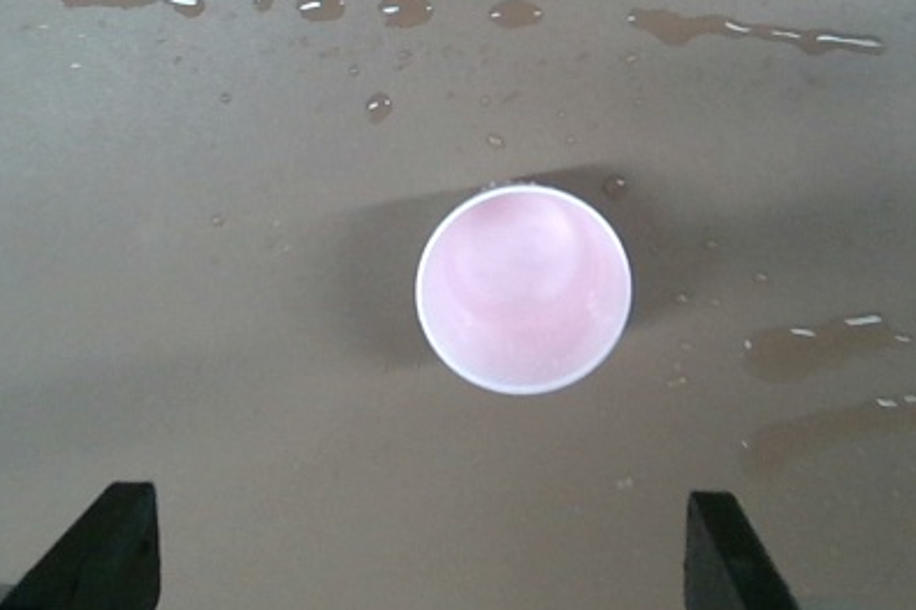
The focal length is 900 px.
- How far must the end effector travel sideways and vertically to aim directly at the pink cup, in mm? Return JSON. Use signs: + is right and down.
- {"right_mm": 29, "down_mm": -7}
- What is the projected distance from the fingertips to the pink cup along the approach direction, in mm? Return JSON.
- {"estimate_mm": 238}
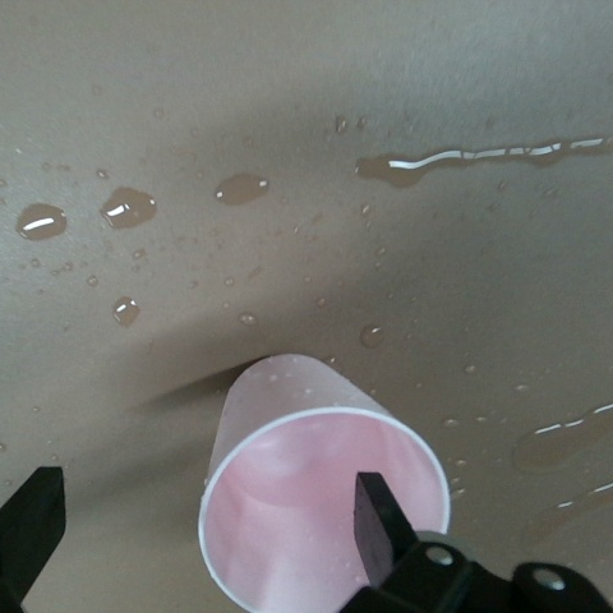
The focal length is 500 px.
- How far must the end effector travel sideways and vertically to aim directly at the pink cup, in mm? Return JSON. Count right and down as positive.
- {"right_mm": 36, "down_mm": -2}
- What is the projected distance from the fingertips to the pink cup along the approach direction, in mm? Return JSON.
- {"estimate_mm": 65}
